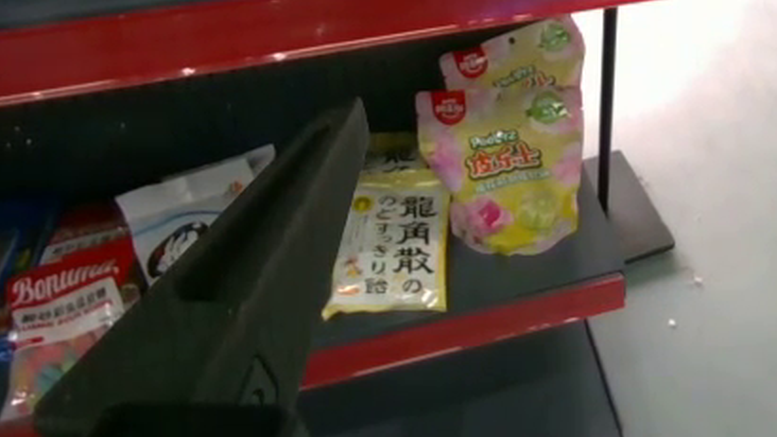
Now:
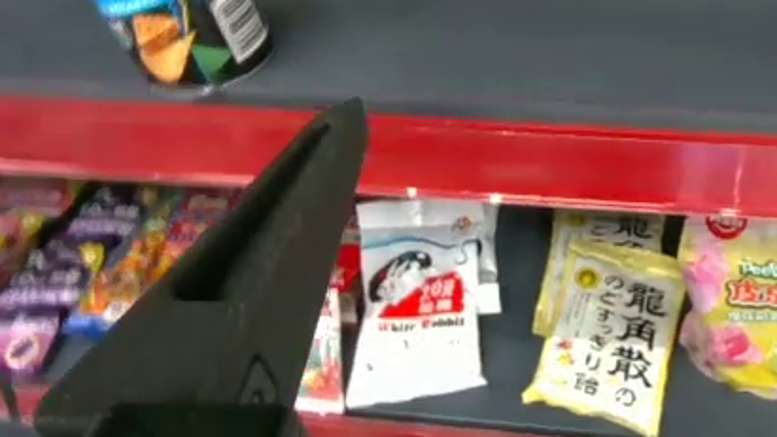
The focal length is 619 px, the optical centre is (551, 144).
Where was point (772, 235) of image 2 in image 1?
[487, 111]
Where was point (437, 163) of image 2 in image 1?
[120, 54]
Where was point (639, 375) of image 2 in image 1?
[421, 266]
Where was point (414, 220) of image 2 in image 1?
[185, 198]
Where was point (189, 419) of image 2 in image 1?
on the gripper
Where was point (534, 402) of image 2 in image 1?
[333, 315]
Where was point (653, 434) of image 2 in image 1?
[442, 307]
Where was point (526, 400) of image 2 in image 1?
[326, 316]
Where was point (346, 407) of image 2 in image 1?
hidden
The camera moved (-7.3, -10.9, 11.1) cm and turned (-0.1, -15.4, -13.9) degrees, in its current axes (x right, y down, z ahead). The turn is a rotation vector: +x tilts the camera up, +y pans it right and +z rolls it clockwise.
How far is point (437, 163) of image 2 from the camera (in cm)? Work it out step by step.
In image 1: (120, 54)
Lens distortion: small
Corrected for the turn = (120, 54) rotated by (0.1, 15.4, 13.9) degrees = (359, -6)
Parallax in y = -6 - 163 = -169 px
Pixels from centre = -6 - 144 = -150 px
Depth = (focal length × move down - pixels from centre × move ahead) / parallax = (619 × (-10.9) - (-150) × 11.1) / (-169) = (-6747.1 - (-1665)) / (-169) = -5082.1 / (-169) = 30.1 cm
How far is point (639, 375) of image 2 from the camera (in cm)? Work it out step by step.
In image 1: (421, 266)
Lens distortion: small
Corrected for the turn = (421, 266) rotated by (0.1, 15.4, 13.9) degrees = (563, 248)
Parallax in y = 248 - 375 = -127 px
Pixels from centre = 248 - 144 = 104 px
Depth = (focal length × move down - pixels from centre × move ahead) / parallax = (619 × (-10.9) - 104 × 11.1) / (-127) = (-6747.1 - 1154.4) / (-127) = -7901.5 / (-127) = 62.2 cm
